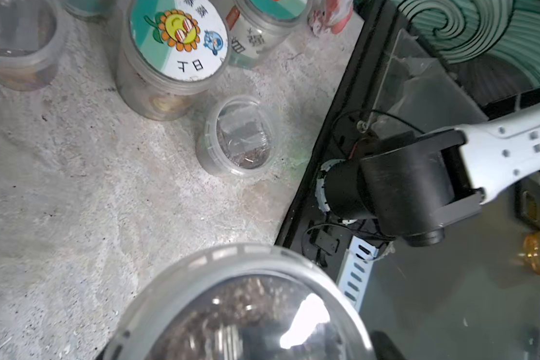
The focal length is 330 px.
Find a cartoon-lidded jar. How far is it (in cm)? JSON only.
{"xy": [173, 38], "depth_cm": 24.4}
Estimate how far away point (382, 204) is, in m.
0.277
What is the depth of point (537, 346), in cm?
52.7
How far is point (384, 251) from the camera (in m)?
0.408
